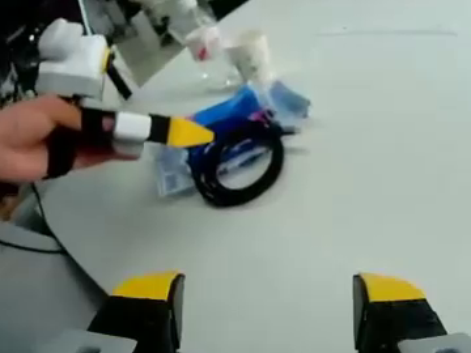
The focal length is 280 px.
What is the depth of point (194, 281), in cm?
22.7
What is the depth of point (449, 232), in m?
0.18
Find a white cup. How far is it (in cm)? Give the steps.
Position in the image: (246, 52)
Endpoints: (232, 62), (270, 54)
Size in the image = √((270 − 232)² + (62 − 54)²) = 39 px
Real size ≈ 6.1 cm
Distance = focal length × real size / size in the image = 280 × 6.1 / 39 = 43.8 cm
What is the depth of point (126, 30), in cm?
396.6
